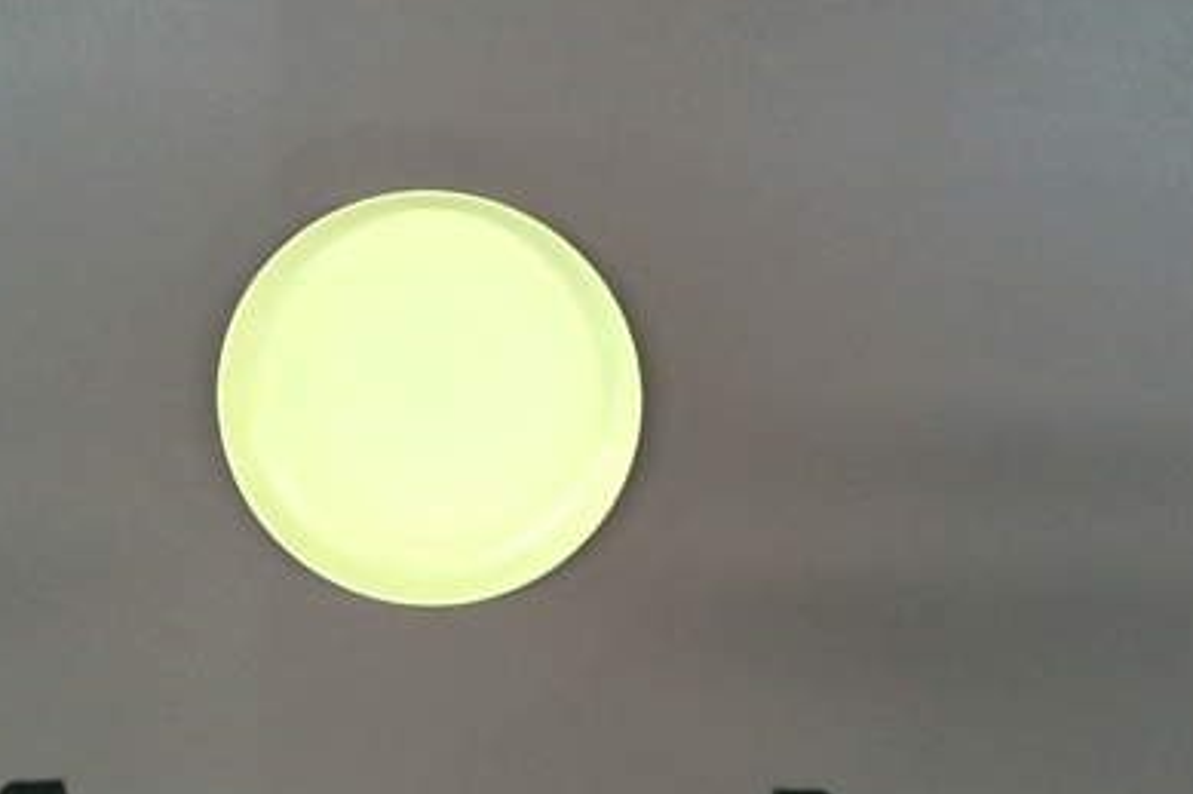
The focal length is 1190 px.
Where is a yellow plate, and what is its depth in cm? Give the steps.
Location: (430, 360)
Edges: (219, 398), (639, 398)
Apparent size = 639 - 219 = 420 px
Physical size ≈ 18.3 cm
Depth = focal length * physical size / apparent size = 1190 * 18.3 / 420 = 51.9 cm
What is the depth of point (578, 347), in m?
0.522
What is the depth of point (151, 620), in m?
0.549
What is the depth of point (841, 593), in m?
0.546
